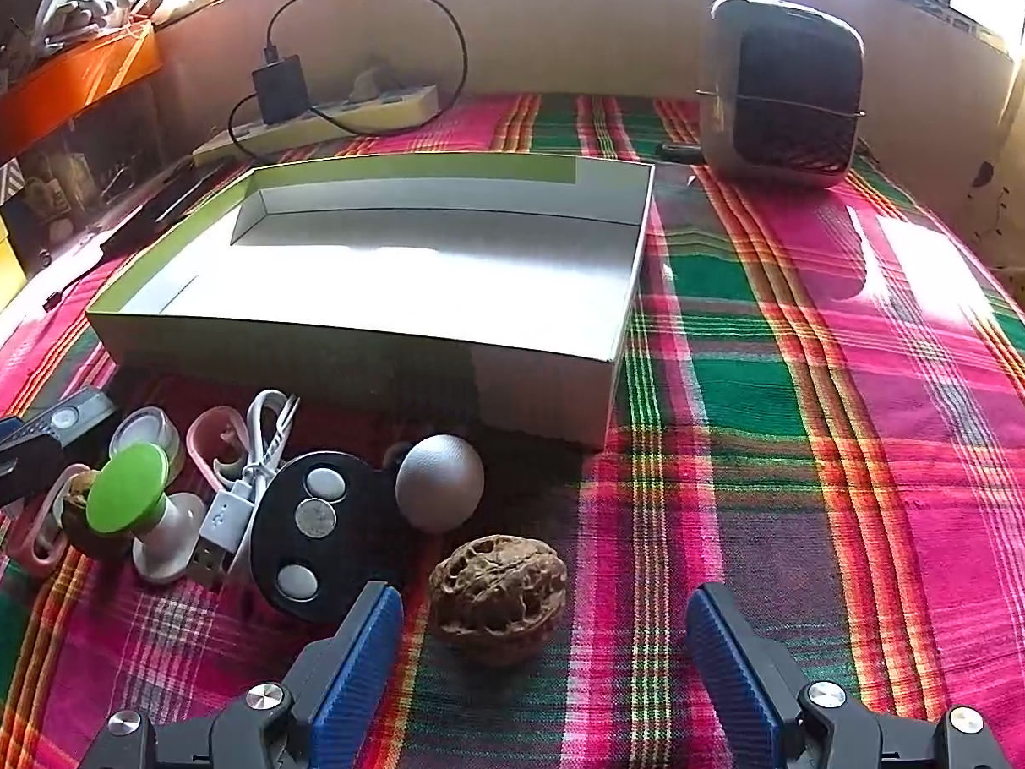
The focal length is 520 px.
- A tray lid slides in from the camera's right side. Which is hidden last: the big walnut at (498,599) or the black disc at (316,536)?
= the black disc
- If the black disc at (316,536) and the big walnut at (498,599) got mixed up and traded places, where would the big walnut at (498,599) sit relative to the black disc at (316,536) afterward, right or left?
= left
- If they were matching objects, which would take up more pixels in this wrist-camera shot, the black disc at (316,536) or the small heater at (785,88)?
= the black disc
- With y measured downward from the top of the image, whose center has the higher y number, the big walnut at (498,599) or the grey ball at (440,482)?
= the big walnut
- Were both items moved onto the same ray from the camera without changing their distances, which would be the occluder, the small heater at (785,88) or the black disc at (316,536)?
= the black disc
